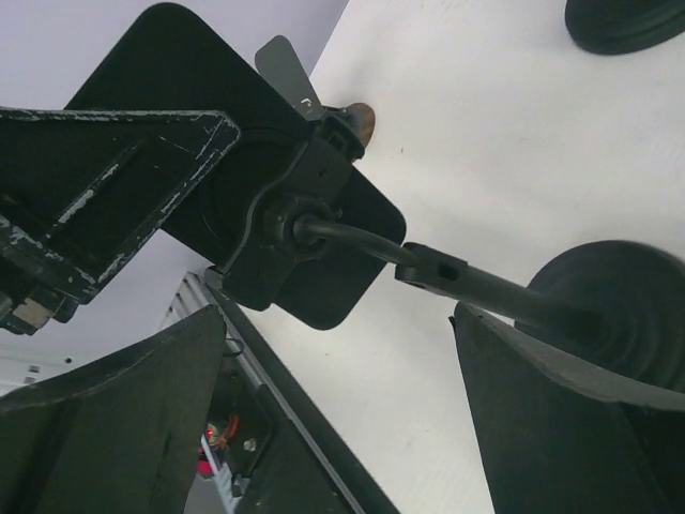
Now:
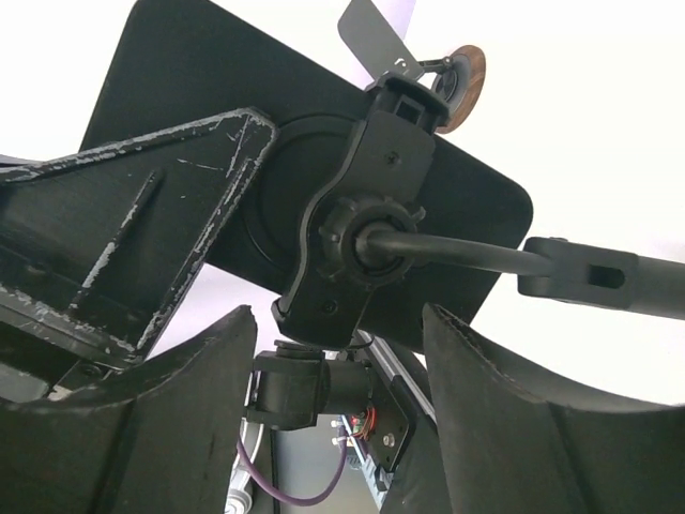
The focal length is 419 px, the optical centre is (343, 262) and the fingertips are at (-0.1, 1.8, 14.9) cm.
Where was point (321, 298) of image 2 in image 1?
[256, 264]
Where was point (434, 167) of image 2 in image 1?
[346, 185]
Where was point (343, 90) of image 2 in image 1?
[292, 116]
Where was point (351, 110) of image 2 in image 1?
[296, 132]
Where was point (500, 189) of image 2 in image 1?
[385, 208]
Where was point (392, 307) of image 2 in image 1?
[300, 286]
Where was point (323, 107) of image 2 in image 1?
[276, 125]
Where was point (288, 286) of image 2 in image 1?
[228, 253]
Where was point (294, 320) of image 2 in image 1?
[231, 279]
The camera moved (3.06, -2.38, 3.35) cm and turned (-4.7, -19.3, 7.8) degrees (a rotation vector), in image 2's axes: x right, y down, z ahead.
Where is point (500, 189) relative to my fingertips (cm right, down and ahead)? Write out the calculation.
In image 1: (385, 208)
Lens distortion: small
With the camera's turn undone = (385, 208) rotated by (4.7, 19.3, -7.8) degrees = (529, 149)
Parallax in y = 149 - 189 = -40 px
Pixels from centre = 149 - 262 = -113 px
Depth = (focal length · move down - pixels from centre · move ahead) / parallax = (419 · (-2.38) - (-113) · 3.35) / (-40) = (-997.22 - (-378.55)) / (-40) = -618.67 / (-40) = 15.5 cm
Right of the camera = (x - centre x) · depth / focal length = (500 - 343) · 15.5 / 419 = 5.8 cm
Down from the camera = (y - centre y) · depth / focal length = (189 - 262) · 15.5 / 419 = -2.7 cm
From the fingertips = (right, down, depth) - fingertips = (5.8, -2.7, 15.5) - (-0.1, 1.8, 14.9) = (5.9, -4.5, 0.6) cm
Is that point where the fingertips would close? no
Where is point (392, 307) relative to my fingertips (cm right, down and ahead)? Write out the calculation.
In image 1: (300, 286)
Lens distortion: small
With the camera's turn undone = (300, 286) rotated by (4.7, 19.3, -7.8) degrees = (444, 247)
Parallax in y = 247 - 307 = -60 px
Pixels from centre = 247 - 262 = -15 px
Depth = (focal length · move down - pixels from centre · move ahead) / parallax = (419 · (-2.38) - (-15) · 3.35) / (-60) = (-997.22 - (-50.25)) / (-60) = -946.97 / (-60) = 15.8 cm
Right of the camera = (x - centre x) · depth / focal length = (392 - 343) · 15.8 / 419 = 1.8 cm
Down from the camera = (y - centre y) · depth / focal length = (307 - 262) · 15.8 / 419 = 1.7 cm
From the fingertips = (right, down, depth) - fingertips = (1.8, 1.7, 15.8) - (-0.1, 1.8, 14.9) = (1.9, -0.1, 0.9) cm
Is that point where the fingertips would close? maybe
